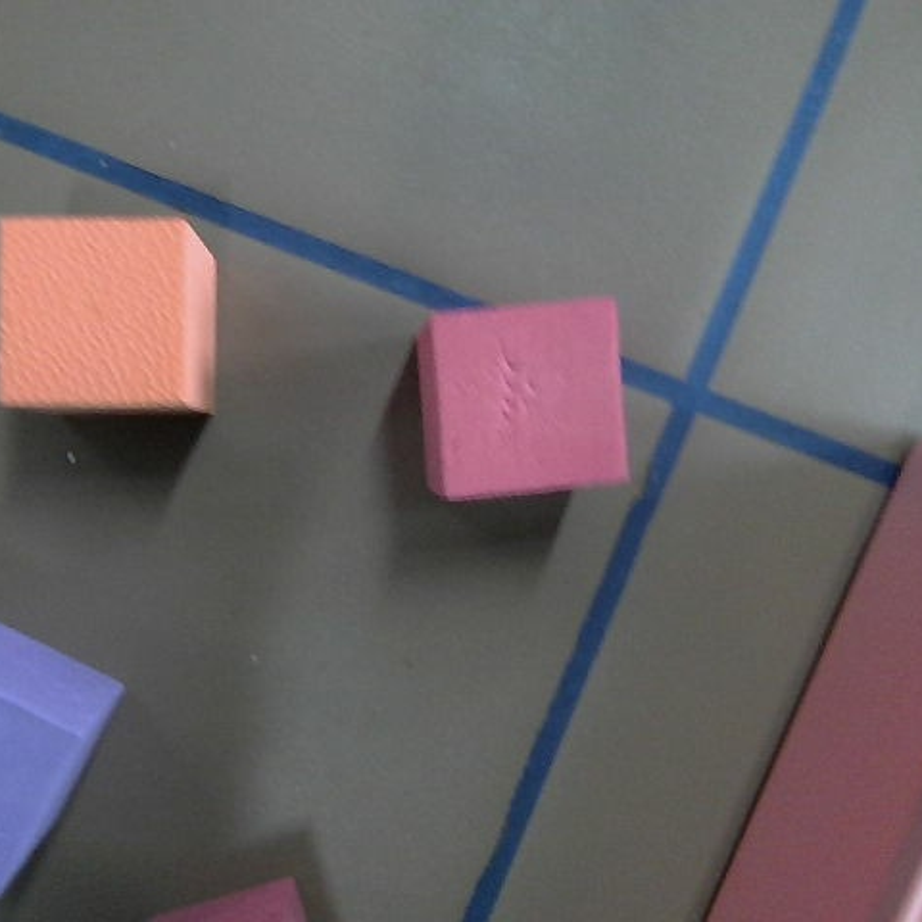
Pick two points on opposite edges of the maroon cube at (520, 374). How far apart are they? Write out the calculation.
Real span ≈ 6.1 cm
Opposite edges: (515, 306), (530, 493)
Apparent span = sqrt((530 - 515)^2 + (493 - 306)^2) = 188 px
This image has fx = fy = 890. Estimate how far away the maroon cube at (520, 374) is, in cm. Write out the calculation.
Depth = focal length * real span / apparent span = 890 * 6.1 / 188 = 28.9 cm
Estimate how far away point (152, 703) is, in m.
0.34
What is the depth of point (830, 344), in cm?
34.6
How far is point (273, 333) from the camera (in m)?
0.34
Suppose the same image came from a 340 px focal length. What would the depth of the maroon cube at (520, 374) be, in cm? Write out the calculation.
Depth = focal length * real span / apparent span = 340 * 6.1 / 188 = 11.0 cm
